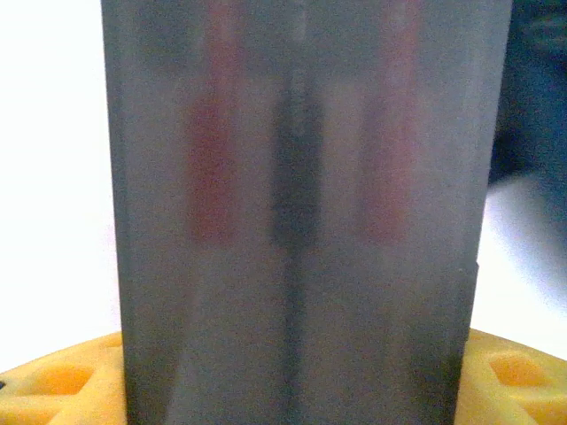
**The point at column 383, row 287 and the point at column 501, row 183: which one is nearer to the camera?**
the point at column 383, row 287

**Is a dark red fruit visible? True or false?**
false

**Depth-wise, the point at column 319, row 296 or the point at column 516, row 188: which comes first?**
the point at column 319, row 296

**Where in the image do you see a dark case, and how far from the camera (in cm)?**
column 301, row 221, 6.1 cm

